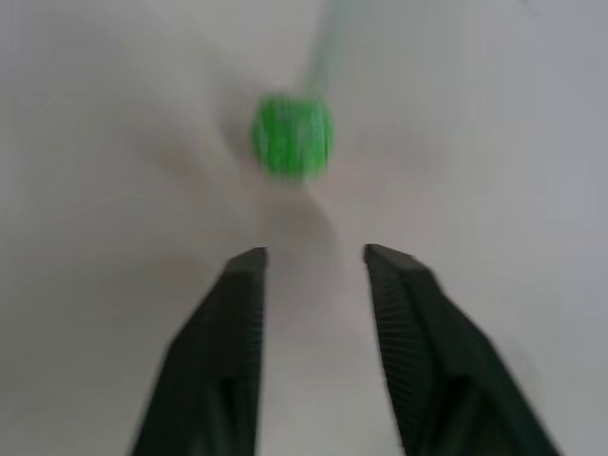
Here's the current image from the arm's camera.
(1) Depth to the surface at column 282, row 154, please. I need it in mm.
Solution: 104 mm, roughly.
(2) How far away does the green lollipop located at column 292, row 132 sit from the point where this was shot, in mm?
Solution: Estimated at 103 mm.
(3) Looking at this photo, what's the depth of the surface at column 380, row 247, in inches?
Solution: Looks like 3.9 in.
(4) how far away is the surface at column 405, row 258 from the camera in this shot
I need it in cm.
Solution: It's about 8.6 cm away.
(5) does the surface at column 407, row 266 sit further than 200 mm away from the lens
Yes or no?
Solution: No
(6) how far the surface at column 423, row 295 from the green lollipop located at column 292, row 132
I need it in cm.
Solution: The distance is about 5.6 cm.
